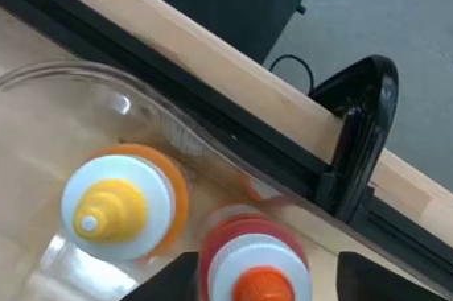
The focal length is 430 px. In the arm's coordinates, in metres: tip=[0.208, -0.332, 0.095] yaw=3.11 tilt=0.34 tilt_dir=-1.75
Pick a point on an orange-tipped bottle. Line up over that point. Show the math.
Orange-tipped bottle: at (256, 284)
Going straight down, the gripper lands at: (277, 276)
Offset right in the picture ≈ -0.006 m
Offset up in the picture ≈ -0.001 m
Picture right, in the arm's axes = (cos(yaw), sin(yaw)) = (cos(3.11), sin(3.11)) = (-1.000, 0.032)
Picture up, in the arm's axes = (-sin(yaw), cos(yaw)) = (-0.032, -1.000)
Move = offset right × picture right + offset up × picture up = -0.006 × (-1.000, 0.032) + (-0.001) × (-0.032, -1.000) = (0.006, 0.001) m
Target = tip + move = (0.208, -0.332) + (0.006, 0.001) = (0.214, -0.331) m
Length of the move = √(0.006² + 0.001²) = 0.006 m
Already lined up (within 0.02 m)? 0.006 < 0.02, so yes
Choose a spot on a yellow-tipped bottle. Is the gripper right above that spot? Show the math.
Yellow-tipped bottle: at (118, 210)
Going straight down, the gripper lands at: (277, 276)
Offset right in the picture ≈ -0.038 m
Offset up in the picture ≈ 0.017 m
Picture right, in the arm's axes = (cos(yaw), sin(yaw)) = (cos(3.11), sin(3.11)) = (-1.000, 0.032)
Picture up, in the arm's axes = (-sin(yaw), cos(yaw)) = (-0.032, -1.000)
Move = offset right × picture right + offset up × picture up = -0.038 × (-1.000, 0.032) + 0.017 × (-0.032, -1.000) = (0.037, -0.018) m
Target = tip + move = (0.208, -0.332) + (0.037, -0.018) = (0.245, -0.350) m
Length of the move = √(0.037² + (-0.018)²) = 0.041 m
Lined up (within 0.02 m)? 0.041 ≥ 0.02, so no
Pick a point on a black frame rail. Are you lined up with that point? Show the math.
Black frame rail: at (214, 112)
Going straight down, the gripper lands at: (277, 276)
Offset right in the picture ≈ -0.016 m
Offset up in the picture ≈ 0.056 m
Picture right, in the arm's axes = (cos(yaw), sin(yaw)) = (cos(3.11), sin(3.11)) = (-1.000, 0.032)
Picture up, in the arm's axes = (-sin(yaw), cos(yaw)) = (-0.032, -1.000)
Move = offset right × picture right + offset up × picture up = -0.016 × (-1.000, 0.032) + 0.056 × (-0.032, -1.000) = (0.014, -0.057) m
Target = tip + move = (0.208, -0.332) + (0.014, -0.057) = (0.222, -0.389) m
Length of the move = √(0.014² + (-0.057)²) = 0.059 m
Lined up (within 0.02 m)? 0.059 ≥ 0.02, so no
